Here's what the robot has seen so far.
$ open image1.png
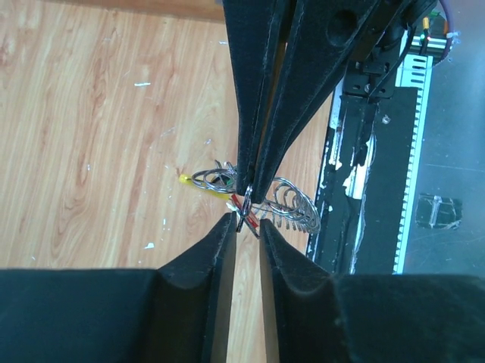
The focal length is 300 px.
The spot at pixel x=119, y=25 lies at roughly 483 mm from the camera.
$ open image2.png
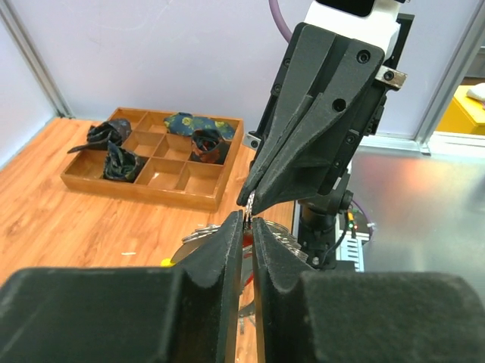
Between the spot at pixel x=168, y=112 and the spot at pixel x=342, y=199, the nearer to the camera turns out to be the spot at pixel x=342, y=199.
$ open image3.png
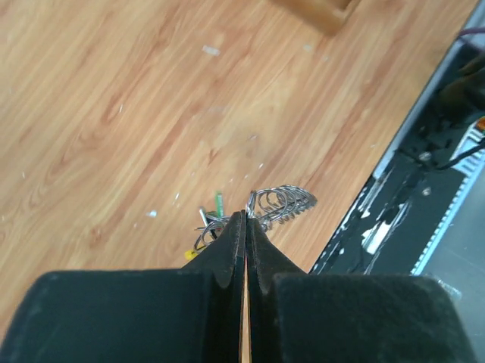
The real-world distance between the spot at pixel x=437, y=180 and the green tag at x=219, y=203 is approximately 315 mm.
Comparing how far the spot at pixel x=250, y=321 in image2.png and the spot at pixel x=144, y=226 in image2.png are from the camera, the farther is the spot at pixel x=144, y=226 in image2.png.
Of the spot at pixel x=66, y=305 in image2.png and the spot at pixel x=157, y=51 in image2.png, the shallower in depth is the spot at pixel x=66, y=305 in image2.png.
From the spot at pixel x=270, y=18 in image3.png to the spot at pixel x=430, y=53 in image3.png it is 248 mm.
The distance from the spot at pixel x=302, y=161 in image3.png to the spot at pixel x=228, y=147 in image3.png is 108 mm.
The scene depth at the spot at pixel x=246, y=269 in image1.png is 423 mm.
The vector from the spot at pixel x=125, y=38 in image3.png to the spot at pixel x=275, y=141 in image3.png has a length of 272 mm.
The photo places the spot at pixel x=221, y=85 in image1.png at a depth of 454 mm.
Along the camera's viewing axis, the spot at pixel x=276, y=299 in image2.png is 45 mm out.
